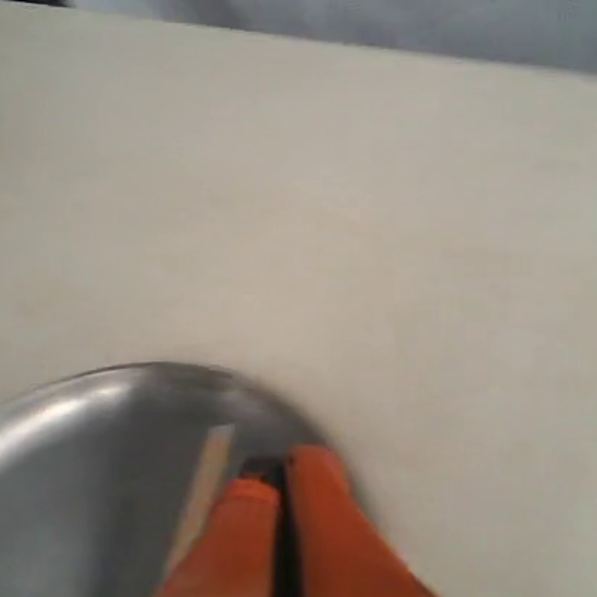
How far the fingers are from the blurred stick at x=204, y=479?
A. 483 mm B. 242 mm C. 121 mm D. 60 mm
B
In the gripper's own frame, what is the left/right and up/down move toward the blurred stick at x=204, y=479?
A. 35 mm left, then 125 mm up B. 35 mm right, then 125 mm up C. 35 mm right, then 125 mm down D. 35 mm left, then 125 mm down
D
